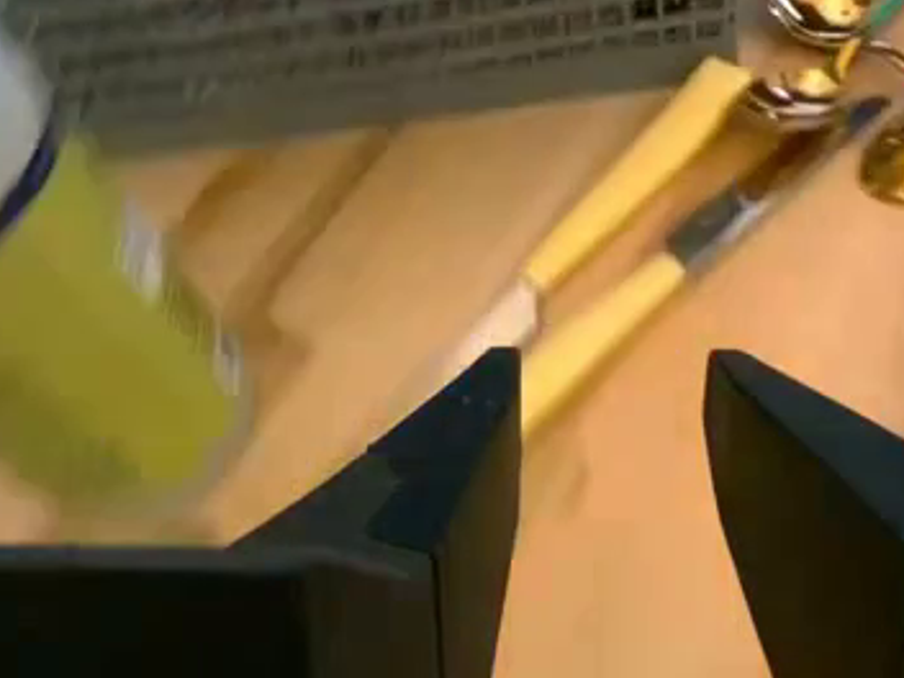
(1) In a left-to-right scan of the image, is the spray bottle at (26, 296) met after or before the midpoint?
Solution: before
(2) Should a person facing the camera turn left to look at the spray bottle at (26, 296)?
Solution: no
